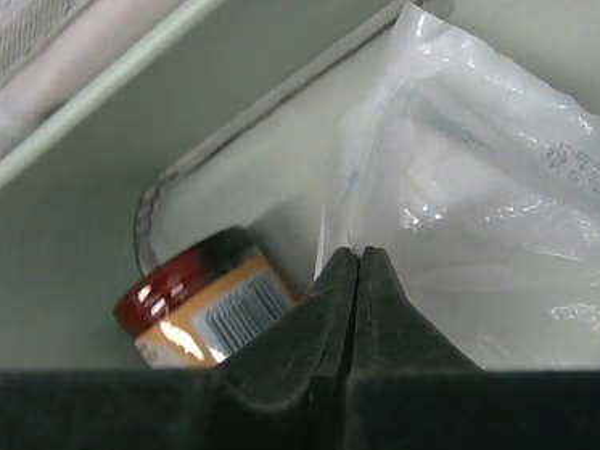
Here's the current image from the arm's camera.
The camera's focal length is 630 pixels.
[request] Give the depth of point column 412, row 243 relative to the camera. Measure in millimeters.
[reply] About 161 millimeters from the camera.
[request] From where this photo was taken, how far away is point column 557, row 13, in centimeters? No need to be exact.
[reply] Approximately 17 centimeters.
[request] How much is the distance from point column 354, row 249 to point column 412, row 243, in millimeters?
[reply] It comes to 16 millimeters.
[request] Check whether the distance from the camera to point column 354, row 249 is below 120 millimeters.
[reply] no
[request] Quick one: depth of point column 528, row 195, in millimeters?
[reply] Looks like 152 millimeters.
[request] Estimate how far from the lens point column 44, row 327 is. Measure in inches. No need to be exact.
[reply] Around 7 inches.
